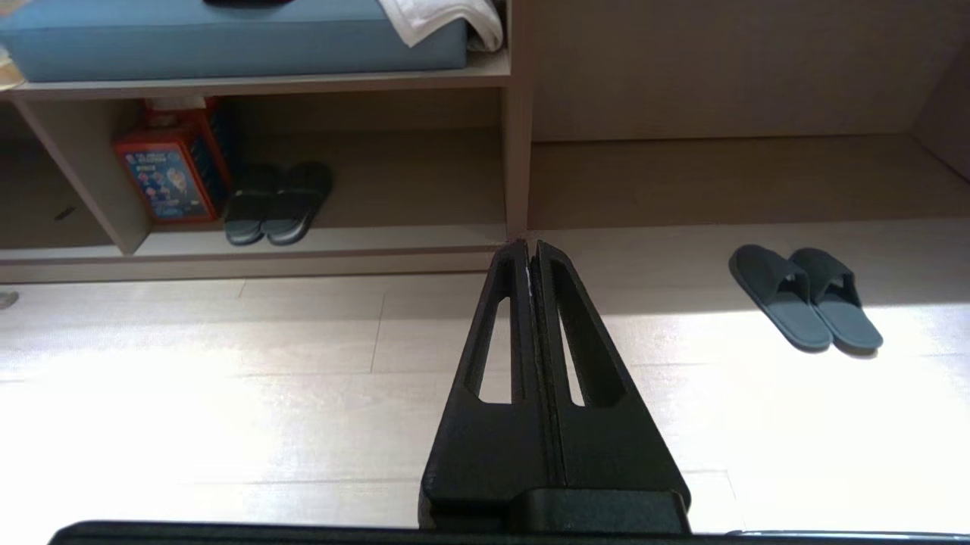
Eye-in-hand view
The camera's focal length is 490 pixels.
### Does the slipper span less than 7 inches in width? Return a boolean.
true

### Which way in the image, up or down, should the robot move the blue cushion located at column 76, row 40 to put it at the slipper?
down

### Is the slipper found to the left or right of the blue cushion located at column 76, row 40 in this wrist-cam image?
right

